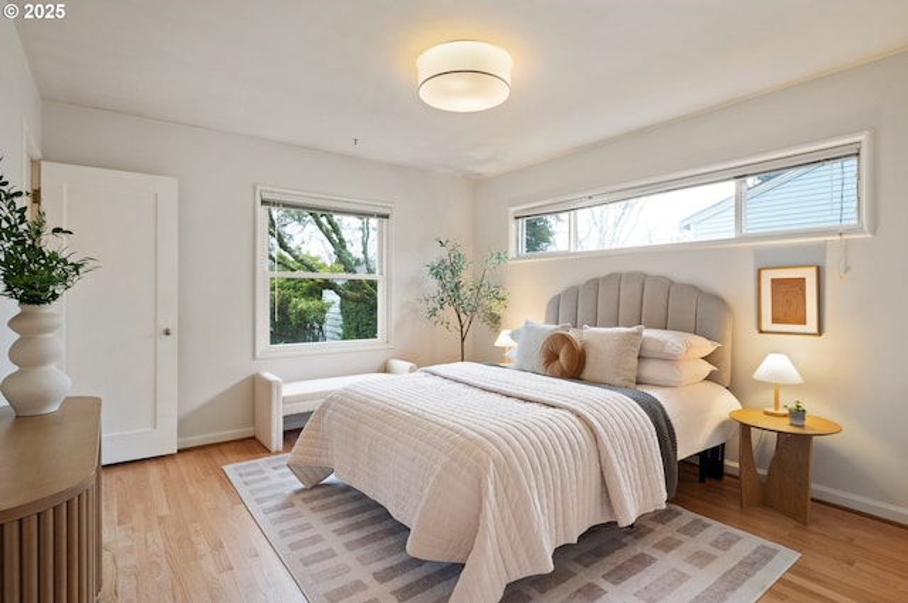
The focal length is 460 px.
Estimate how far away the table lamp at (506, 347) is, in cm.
430.9
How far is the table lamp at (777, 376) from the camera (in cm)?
270.3
